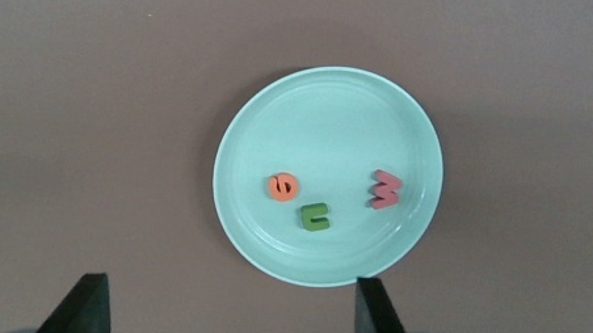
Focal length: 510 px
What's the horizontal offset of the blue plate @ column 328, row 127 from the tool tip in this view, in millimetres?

It's 65 millimetres to the right.

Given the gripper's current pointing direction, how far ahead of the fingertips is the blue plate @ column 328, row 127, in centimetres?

The blue plate @ column 328, row 127 is 28.2 centimetres ahead.

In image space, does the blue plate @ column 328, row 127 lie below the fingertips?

No.

